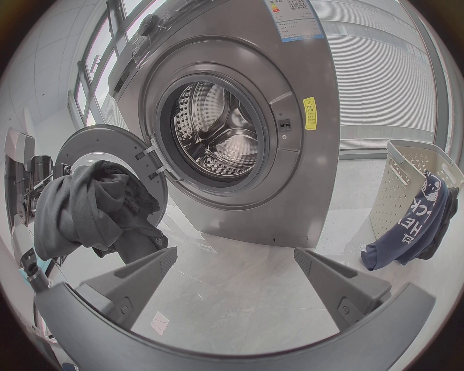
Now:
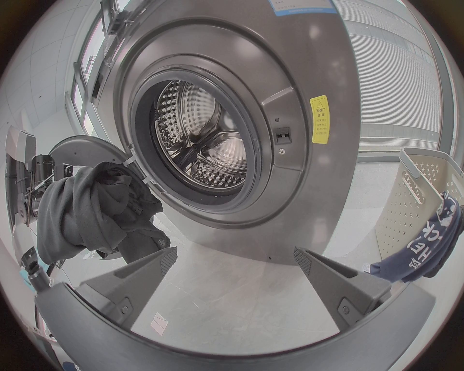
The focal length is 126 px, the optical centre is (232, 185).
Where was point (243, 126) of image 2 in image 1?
[256, 116]
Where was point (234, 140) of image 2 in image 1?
[239, 136]
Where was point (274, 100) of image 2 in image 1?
[279, 100]
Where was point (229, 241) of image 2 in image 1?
[237, 225]
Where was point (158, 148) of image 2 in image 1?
[176, 140]
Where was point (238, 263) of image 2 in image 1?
[244, 249]
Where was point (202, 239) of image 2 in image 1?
[208, 227]
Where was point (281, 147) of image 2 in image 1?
[284, 133]
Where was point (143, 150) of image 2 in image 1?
[164, 140]
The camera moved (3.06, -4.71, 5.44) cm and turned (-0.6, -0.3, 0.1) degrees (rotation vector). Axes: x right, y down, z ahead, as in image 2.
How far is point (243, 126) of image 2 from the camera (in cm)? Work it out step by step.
Same point in image 1: (256, 116)
Lens distortion: too large to triangulate
Estimated depth ≈ 15.6 cm
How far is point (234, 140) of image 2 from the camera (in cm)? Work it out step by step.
Same point in image 1: (239, 136)
Lens distortion: small
With the camera's turn undone = (239, 136) rotated by (0.6, 0.3, -0.1) degrees = (240, 134)
Shift in x = 240 - 234 = 6 px, too small to triangulate
Estimated depth ≈ 49.0 cm
